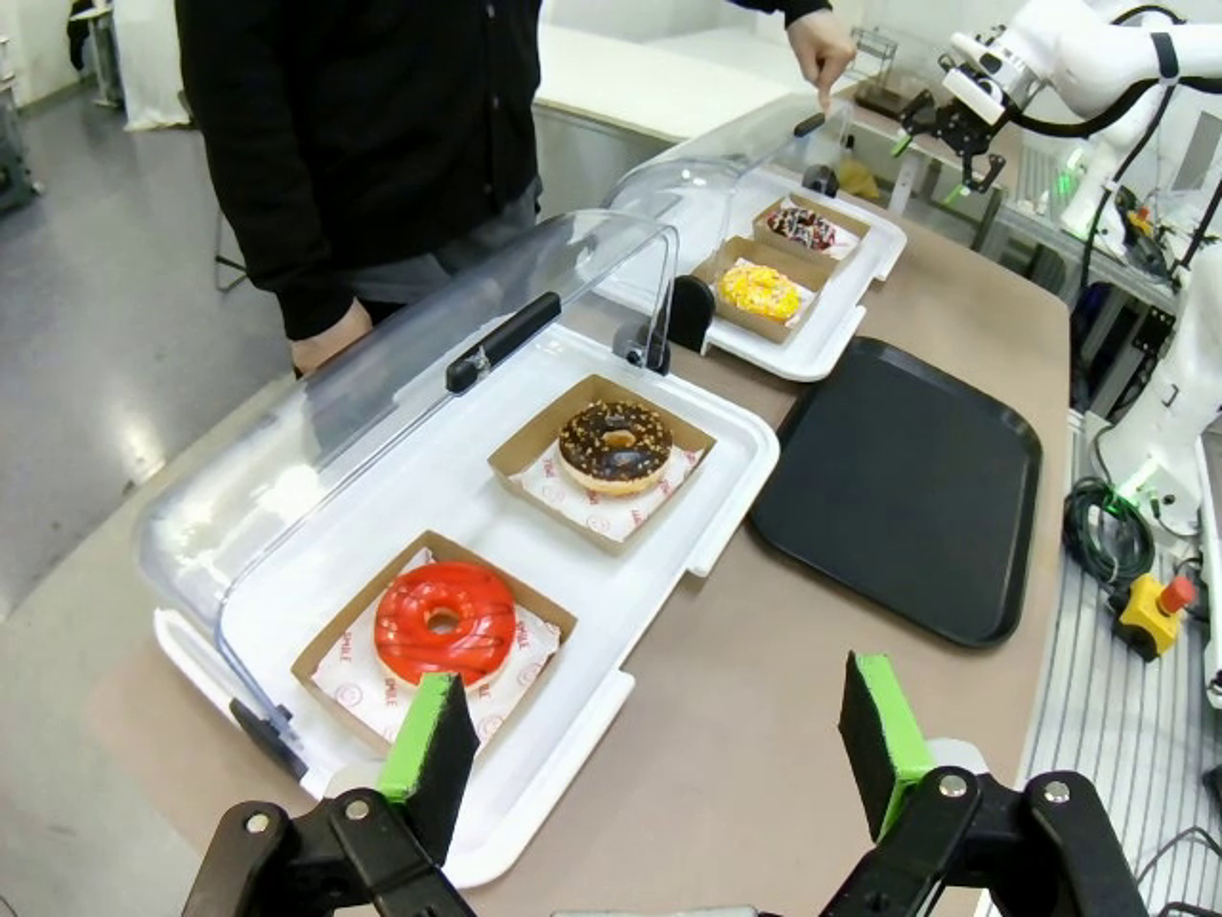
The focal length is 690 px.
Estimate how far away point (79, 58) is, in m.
3.207
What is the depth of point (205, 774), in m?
0.373
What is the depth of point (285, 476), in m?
0.311
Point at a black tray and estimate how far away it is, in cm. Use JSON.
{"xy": [902, 486], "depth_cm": 60.9}
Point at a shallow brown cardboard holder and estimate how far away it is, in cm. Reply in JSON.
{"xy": [537, 602], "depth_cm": 45.8}
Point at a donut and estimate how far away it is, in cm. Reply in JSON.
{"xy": [447, 616], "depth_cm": 44.0}
